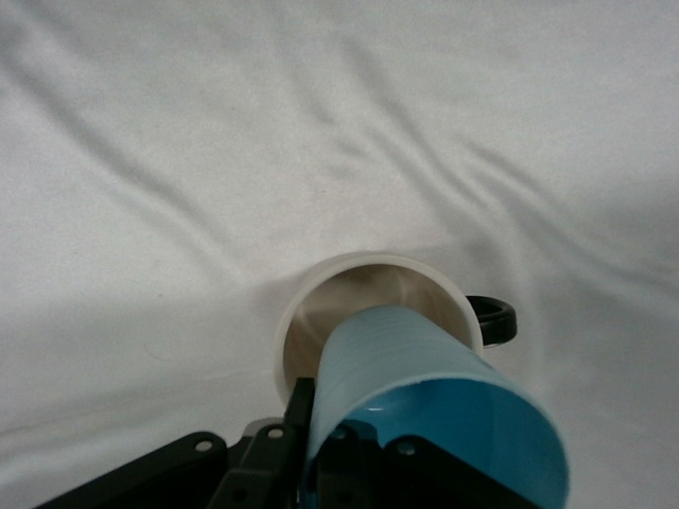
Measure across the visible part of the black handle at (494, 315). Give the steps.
True size ≈ 2.7 cm
Endpoints: (488, 296), (504, 343)
Size in pixels = √((504 − 488)² + (343 − 296)²) = 50 px
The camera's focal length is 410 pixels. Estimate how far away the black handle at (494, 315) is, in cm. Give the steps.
Depth = focal length × true size ÷ size in pixels = 410 × 2.7 ÷ 50 = 22.1 cm
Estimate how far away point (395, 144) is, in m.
0.263
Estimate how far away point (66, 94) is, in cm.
24.6
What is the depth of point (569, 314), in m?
0.279
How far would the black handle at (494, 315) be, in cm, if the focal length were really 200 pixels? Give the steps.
Depth = focal length × true size ÷ size in pixels = 200 × 2.7 ÷ 50 = 10.8 cm
